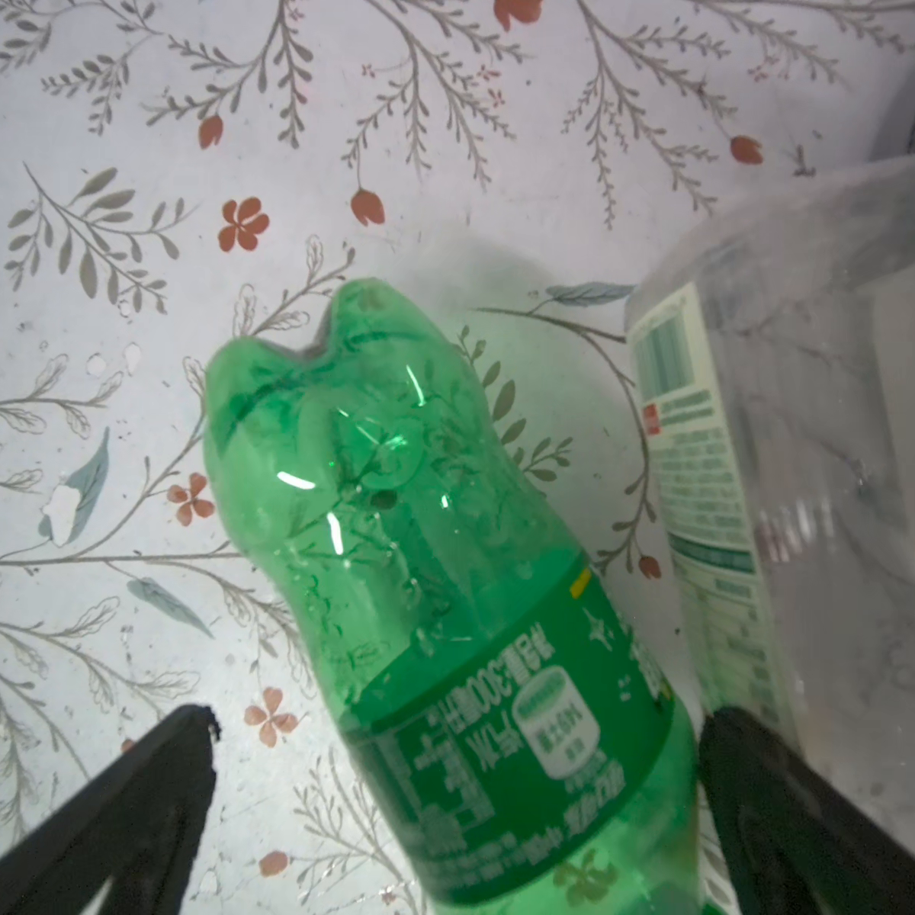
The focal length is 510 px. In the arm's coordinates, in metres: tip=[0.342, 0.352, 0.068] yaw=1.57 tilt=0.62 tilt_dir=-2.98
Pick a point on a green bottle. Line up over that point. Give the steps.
Green bottle: pixel (504, 707)
Going straight down, the gripper lands at: (456, 737)
Gap right in the picture: about 0.009 m
Gap up in the picture: about 0.010 m
Picture right, in the arm's axes = (cos(yaw), sin(yaw)) = (cos(1.57), sin(1.57)) = (0.001, 1.000)
Picture up, in the arm's axes = (-sin(yaw), cos(yaw)) = (-1.000, 0.001)
Move = gap right * picture right + gap up * picture up = 0.009 * (0.001, 1.000) + 0.010 * (-1.000, 0.001) = (-0.010, 0.009) m
Target = tip + move = (0.342, 0.352) + (-0.010, 0.009) = (0.332, 0.361) m
Length of the move = sqrt((-0.010)^2 + 0.009^2) = 0.013 m
Lined up before the move (within 0.02 m)? 0.013 < 0.02, so yes
